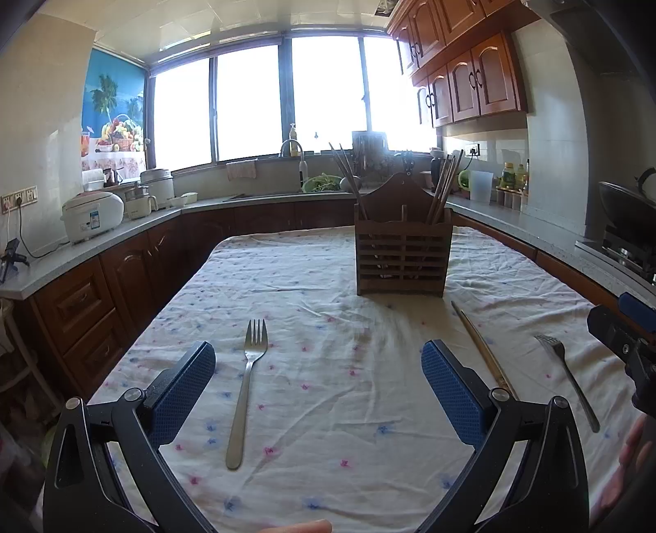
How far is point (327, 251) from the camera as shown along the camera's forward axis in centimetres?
58.9

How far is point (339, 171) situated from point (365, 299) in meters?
1.626

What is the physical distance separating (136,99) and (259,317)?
8.146 ft

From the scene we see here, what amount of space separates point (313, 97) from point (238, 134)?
708 millimetres

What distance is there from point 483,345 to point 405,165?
1.667 metres

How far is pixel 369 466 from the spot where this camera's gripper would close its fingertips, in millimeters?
117

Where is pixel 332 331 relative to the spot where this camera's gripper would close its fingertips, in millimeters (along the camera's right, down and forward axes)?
(21, 42, 177)

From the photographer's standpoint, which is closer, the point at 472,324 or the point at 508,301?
the point at 472,324

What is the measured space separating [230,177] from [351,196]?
40.15 inches

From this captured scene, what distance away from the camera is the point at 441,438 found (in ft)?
0.499

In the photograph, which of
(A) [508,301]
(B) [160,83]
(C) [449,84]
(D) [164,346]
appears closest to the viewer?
(D) [164,346]

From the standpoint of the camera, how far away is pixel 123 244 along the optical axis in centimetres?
87.1

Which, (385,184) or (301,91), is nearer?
(385,184)

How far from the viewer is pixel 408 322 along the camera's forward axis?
0.312 meters

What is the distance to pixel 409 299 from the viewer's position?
1.204ft

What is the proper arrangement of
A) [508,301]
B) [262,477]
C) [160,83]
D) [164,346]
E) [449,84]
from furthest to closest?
[160,83] > [449,84] > [508,301] > [164,346] > [262,477]

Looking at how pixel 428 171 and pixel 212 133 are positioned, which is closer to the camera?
pixel 428 171

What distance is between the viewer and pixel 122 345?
81.6 centimetres

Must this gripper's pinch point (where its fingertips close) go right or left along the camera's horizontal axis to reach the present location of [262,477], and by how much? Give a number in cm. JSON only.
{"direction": "left", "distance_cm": 3.8}

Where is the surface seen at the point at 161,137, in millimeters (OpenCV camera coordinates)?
(-1453, -1241, 1826)

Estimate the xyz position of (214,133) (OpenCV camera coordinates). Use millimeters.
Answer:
(-875, -1173, 1848)

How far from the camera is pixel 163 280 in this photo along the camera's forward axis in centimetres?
118.9

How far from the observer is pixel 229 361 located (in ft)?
0.848

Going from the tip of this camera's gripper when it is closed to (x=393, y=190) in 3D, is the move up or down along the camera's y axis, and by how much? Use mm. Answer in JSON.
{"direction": "up", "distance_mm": 162}

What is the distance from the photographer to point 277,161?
1.779 meters

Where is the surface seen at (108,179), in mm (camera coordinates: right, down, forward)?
(-1428, -616, 1224)

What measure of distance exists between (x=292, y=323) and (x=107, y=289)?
908mm
